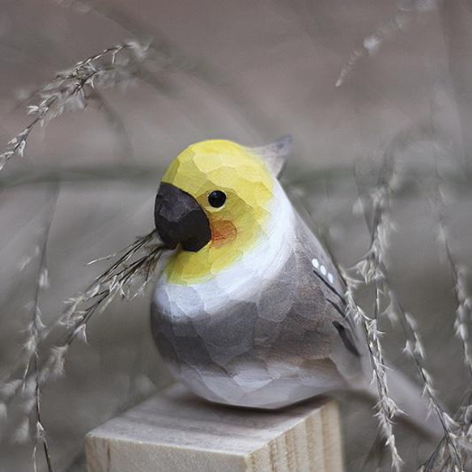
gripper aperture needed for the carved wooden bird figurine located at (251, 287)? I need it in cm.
roughly 4 cm
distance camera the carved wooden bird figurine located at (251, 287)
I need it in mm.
292 mm or so.
